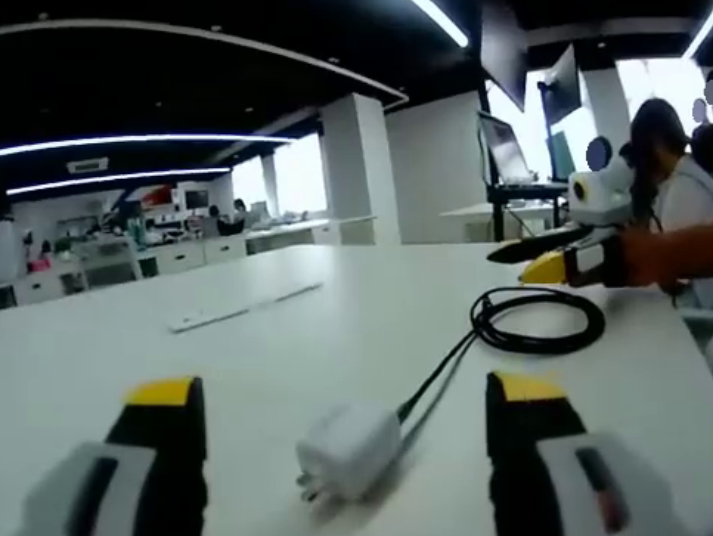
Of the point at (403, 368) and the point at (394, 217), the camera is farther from the point at (394, 217).
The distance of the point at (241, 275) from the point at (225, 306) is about 10.8 in.
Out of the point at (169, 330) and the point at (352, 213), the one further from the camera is the point at (352, 213).
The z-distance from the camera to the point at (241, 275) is 29.7 in.
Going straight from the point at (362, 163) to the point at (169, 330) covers 171.3 in.
